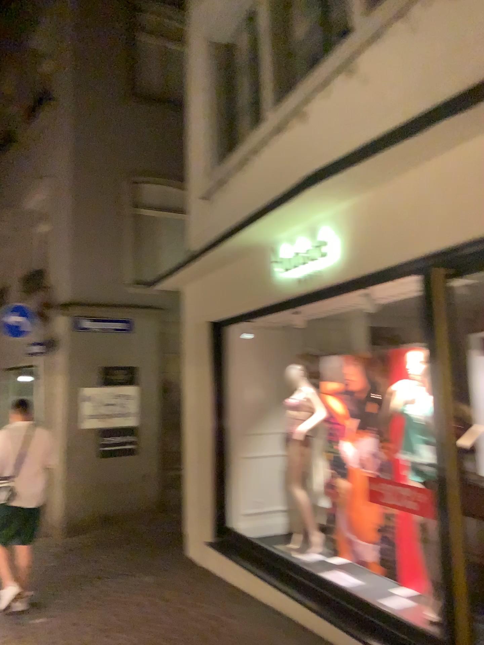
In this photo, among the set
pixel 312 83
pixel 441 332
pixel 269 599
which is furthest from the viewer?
pixel 269 599

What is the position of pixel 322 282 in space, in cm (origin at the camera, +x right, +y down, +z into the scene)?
(57, -23, 374)

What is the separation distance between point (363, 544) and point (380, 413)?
1.16 meters

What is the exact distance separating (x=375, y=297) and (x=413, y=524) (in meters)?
1.68

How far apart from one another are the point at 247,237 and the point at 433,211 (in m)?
1.64

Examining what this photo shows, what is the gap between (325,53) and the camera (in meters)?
4.14

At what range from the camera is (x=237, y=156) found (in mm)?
4992

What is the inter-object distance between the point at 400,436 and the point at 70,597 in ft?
10.8

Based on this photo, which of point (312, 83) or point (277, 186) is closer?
point (312, 83)

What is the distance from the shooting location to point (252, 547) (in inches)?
186

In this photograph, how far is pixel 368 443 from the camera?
14.3 feet

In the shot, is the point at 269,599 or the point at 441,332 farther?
the point at 269,599

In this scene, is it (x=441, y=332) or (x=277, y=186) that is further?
(x=277, y=186)

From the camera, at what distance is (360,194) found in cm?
323

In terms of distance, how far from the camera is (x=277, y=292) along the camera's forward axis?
4211 mm

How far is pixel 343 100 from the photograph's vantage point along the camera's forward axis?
11.4ft

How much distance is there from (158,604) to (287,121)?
4022mm

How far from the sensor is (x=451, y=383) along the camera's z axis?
9.62 ft

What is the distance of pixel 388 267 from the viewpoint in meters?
3.19

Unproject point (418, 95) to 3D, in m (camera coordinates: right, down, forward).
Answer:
(0.95, -1.17, 2.86)

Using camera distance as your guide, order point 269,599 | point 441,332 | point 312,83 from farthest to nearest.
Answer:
1. point 269,599
2. point 312,83
3. point 441,332

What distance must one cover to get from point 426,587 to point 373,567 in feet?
3.49

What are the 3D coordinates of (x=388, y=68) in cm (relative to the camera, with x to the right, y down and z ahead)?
(85, -143, 310)
